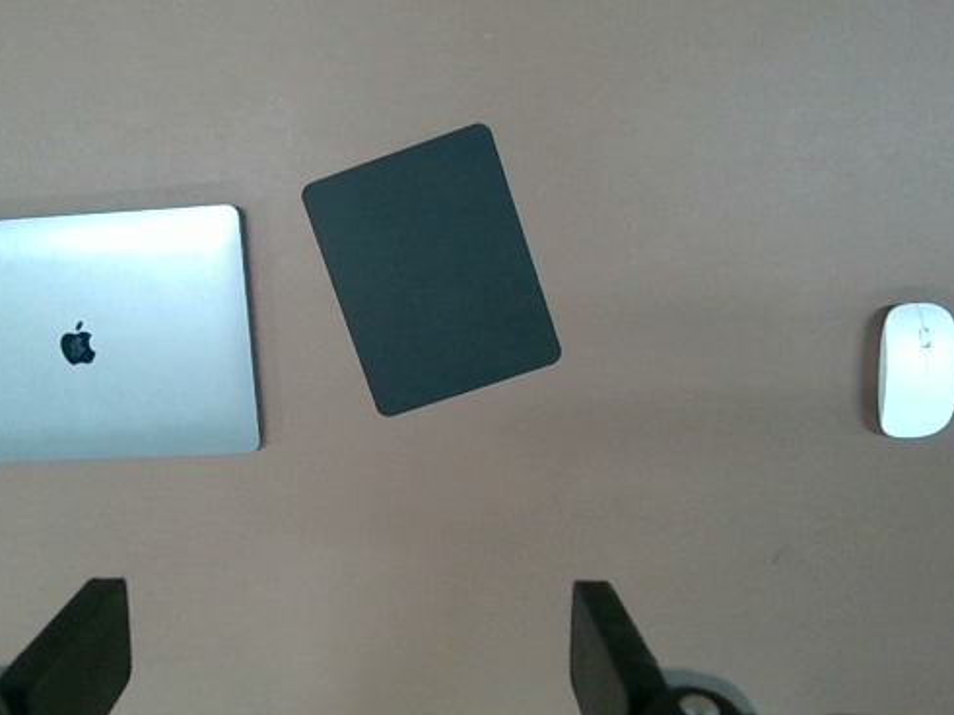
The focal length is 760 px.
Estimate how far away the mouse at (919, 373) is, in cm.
63.5
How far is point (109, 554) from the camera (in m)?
0.684
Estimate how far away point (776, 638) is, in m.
0.666
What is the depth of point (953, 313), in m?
0.616
